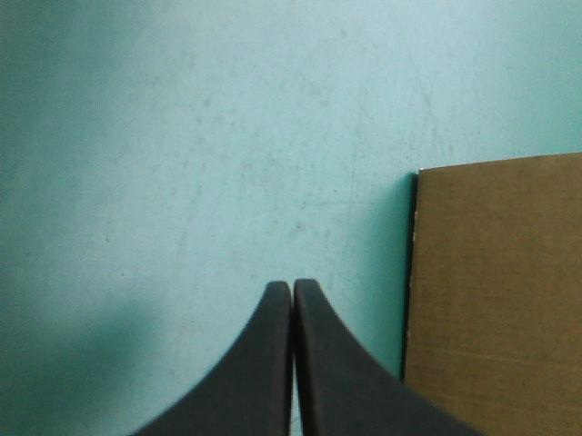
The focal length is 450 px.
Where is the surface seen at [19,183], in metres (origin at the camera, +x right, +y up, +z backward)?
(-0.099, 0.005, -0.168)

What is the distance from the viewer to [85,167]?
181mm

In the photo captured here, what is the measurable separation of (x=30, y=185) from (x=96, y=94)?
4.7 centimetres

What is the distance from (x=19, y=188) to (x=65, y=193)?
0.050 ft

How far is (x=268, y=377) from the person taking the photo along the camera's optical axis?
74mm

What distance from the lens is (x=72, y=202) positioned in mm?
176

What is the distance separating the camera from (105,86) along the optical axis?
192mm

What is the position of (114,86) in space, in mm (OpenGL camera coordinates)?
(-74, 47, -194)

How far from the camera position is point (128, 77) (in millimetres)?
198

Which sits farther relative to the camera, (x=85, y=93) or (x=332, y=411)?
(x=85, y=93)

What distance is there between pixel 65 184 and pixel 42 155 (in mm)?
14

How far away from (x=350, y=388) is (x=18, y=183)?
15.1cm

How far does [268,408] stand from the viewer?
6.4cm

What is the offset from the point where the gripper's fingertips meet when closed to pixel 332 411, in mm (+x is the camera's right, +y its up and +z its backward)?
(5, 1, 57)

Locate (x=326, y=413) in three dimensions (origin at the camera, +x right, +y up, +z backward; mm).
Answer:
(5, -30, -63)

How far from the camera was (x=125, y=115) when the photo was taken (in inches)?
7.62

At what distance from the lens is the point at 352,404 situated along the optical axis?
65 mm

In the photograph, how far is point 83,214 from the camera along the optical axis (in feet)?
0.579

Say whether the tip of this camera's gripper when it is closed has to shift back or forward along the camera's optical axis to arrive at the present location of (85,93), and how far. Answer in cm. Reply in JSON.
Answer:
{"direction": "forward", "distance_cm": 6.7}

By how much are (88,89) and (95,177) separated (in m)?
0.038

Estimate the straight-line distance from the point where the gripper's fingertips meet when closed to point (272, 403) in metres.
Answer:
0.054

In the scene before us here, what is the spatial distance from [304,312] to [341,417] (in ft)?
0.115

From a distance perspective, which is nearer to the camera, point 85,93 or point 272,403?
point 272,403
